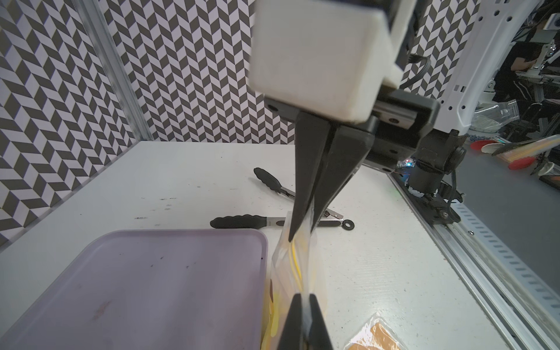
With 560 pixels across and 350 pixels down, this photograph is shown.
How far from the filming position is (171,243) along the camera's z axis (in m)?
0.318

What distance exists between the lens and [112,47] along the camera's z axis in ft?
1.673

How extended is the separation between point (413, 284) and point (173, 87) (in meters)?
0.736

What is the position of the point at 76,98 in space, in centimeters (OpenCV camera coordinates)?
(-49.4, -18.4, 44.3)

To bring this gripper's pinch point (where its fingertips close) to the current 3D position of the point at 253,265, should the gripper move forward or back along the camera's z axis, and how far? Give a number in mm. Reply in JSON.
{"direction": "forward", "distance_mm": 199}

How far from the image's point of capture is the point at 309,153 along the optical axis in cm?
11.8

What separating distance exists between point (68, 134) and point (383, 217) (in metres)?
0.688

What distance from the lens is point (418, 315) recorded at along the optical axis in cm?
25.6

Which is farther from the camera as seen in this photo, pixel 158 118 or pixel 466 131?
pixel 158 118

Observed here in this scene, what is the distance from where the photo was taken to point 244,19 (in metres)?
0.500

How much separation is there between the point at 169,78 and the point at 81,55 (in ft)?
0.571

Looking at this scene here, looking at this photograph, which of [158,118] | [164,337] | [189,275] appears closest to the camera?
[164,337]

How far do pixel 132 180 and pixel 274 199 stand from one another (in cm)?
33.4

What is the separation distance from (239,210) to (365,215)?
0.248 metres

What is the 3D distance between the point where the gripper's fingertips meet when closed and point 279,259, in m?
0.033

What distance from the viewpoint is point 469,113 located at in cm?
32.5

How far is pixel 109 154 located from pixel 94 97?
0.436 ft

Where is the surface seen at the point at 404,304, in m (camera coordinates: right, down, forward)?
(0.148, 0.151, 0.265)

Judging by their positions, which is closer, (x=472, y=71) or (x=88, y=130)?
(x=472, y=71)

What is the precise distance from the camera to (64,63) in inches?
16.70

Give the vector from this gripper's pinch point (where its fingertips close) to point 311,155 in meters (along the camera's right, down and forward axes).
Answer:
(0.011, -0.067, 0.022)

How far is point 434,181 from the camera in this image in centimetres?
39.7

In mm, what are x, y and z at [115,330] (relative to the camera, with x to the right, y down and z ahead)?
(-211, 158, 228)

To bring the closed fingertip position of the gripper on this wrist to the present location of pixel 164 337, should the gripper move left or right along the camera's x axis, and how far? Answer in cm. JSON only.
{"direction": "left", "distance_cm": 15.1}

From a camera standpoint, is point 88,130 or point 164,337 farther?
point 88,130

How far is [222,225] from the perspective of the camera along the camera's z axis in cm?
34.6

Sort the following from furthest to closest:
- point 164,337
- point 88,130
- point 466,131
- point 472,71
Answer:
point 88,130, point 466,131, point 472,71, point 164,337
